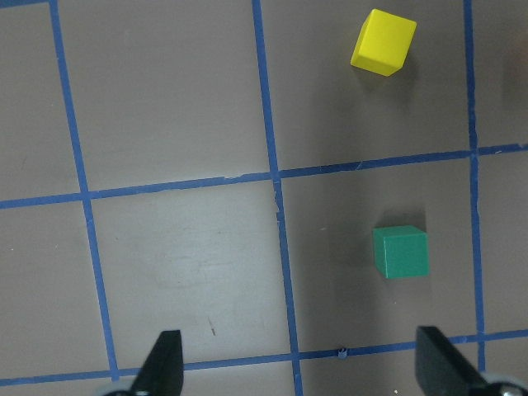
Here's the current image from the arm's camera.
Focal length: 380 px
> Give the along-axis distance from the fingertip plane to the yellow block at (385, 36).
26.4 centimetres
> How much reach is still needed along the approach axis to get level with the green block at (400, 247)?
26.3 centimetres
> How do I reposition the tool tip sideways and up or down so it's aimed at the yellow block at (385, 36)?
right by 11.0 centimetres; up by 19.9 centimetres
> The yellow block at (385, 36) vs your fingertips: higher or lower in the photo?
higher
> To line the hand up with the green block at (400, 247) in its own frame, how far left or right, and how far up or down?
right by 13.4 centimetres; down by 2.5 centimetres
